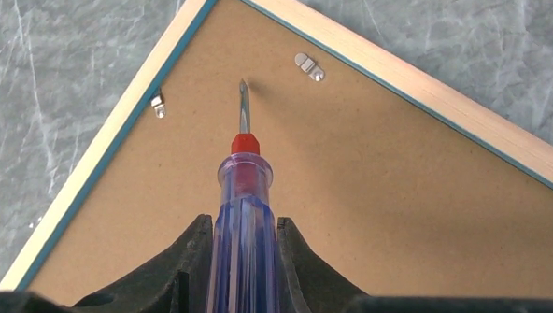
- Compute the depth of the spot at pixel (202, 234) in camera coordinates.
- 11.7 centimeters
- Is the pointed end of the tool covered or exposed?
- It is exposed.
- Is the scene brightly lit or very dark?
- Brightly lit.
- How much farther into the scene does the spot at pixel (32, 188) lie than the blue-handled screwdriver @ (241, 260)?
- 19.9 centimeters
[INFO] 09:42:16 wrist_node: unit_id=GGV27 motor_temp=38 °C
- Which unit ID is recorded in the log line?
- GGV27
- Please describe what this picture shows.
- A black gripper holds a screwdriver with a translucent bluish-purple handle and a red collar over a brown board with a light wooden frame, which rests on a grey marbled surface.
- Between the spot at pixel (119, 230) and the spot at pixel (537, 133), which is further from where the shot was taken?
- the spot at pixel (119, 230)
